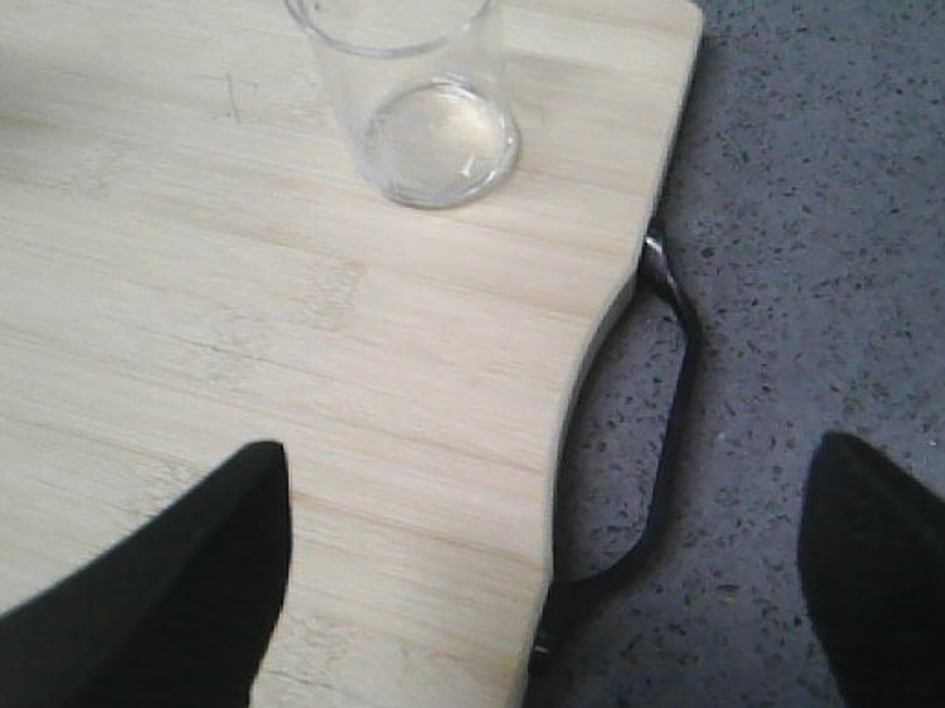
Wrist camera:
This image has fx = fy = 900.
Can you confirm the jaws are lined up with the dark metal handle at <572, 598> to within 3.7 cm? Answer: no
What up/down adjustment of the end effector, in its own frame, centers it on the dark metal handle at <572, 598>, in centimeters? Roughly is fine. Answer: down: 6
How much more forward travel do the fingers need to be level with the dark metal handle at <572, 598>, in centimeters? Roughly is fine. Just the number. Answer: 5
